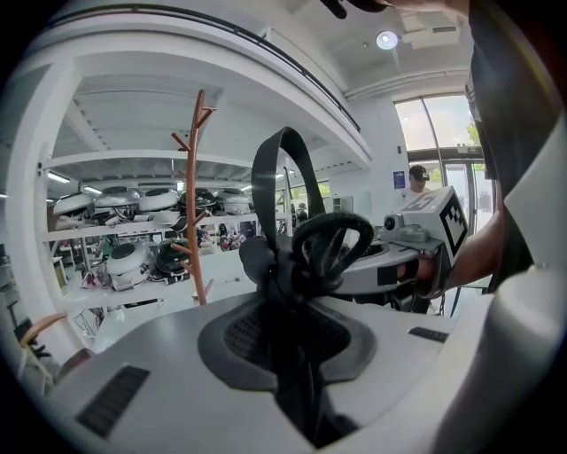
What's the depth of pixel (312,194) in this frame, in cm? Approximately 14.2 centimeters.
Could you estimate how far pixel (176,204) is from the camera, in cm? Approximately 84.6 centimeters.
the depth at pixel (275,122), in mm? Approximately 1849 millimeters.
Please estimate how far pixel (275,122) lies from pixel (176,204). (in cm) Approximately 193.2 centimeters.
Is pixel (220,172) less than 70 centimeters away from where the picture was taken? No.
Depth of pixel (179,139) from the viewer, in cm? Approximately 36.9 centimeters.
